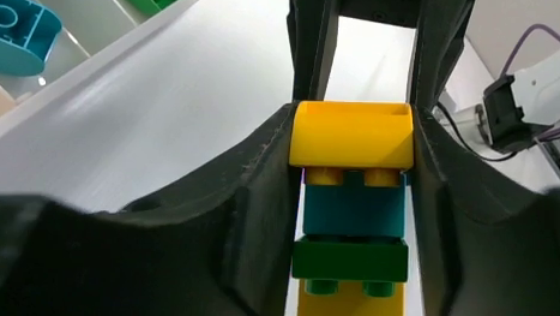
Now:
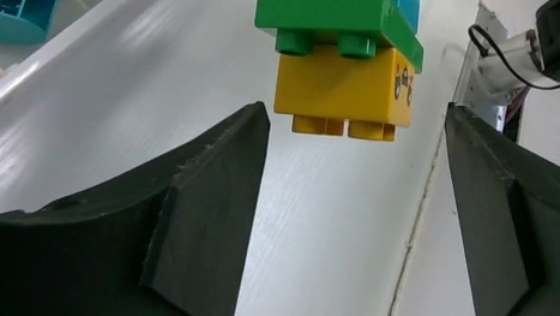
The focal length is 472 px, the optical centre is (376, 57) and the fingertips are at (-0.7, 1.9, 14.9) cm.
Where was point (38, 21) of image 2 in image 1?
[39, 53]
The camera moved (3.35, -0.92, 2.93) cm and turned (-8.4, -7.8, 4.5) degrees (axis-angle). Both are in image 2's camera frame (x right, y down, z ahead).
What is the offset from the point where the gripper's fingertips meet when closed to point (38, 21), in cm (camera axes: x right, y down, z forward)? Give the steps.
In image 1: (39, 53)
Lens distortion: small
Corrected for the turn = (39, 53) rotated by (8.4, 7.8, -4.5) degrees = (124, 9)
Disparity in x = 124 - 38 = 86 px
Pixels from centre = 124 - 376 = -252 px
Depth = (focal length * move right - pixels from centre * move ahead) / disparity = (472 * 3.35 - (-252) * 2.93) / 86 = (1581.2 - (-738.36)) / 86 = 2319.56 / 86 = 27.0 cm
Right of the camera ~ -19.6 cm
Down from the camera ~ -2.1 cm
From the fingertips = (right, down, depth) - fingertips = (-19.6, -2.1, 27.0) - (-0.7, 1.9, 14.9) = (-18.9, -4.0, 12.1) cm
Is that point where the fingertips would close? no
